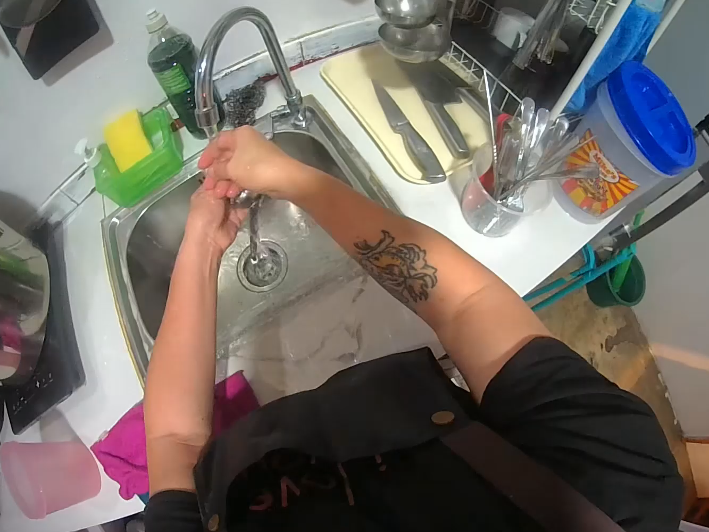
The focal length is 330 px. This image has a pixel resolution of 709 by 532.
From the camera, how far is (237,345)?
1.350 ft

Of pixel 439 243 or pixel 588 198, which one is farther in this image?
pixel 588 198

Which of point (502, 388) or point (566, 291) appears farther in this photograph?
point (566, 291)

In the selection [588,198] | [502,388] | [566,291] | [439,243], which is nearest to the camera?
[502,388]

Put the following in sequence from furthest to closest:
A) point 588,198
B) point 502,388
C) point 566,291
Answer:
point 566,291, point 588,198, point 502,388

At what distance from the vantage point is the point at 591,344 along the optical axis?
1.24 metres

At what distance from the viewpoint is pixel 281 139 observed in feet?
1.69

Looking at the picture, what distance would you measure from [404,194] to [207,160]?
28.1cm

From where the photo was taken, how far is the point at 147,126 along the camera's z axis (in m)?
0.48

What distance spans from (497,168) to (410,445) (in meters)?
0.35

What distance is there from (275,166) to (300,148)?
25.3cm

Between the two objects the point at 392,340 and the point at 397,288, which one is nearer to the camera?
the point at 397,288

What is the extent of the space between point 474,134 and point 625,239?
0.51 meters

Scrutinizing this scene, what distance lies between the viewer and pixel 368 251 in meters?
0.29

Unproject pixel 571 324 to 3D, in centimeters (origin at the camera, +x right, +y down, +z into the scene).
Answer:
(102.3, 27.4, 129.0)

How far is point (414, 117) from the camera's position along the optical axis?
506 mm

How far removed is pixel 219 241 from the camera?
348mm

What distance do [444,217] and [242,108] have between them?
386 millimetres

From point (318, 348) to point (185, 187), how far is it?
389 millimetres

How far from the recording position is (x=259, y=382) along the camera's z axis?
399mm

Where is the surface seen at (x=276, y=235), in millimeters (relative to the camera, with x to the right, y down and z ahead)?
(-162, -63, 670)

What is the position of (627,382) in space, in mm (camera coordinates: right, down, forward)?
(1315, 564, 1105)

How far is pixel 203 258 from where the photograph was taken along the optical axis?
0.33 meters
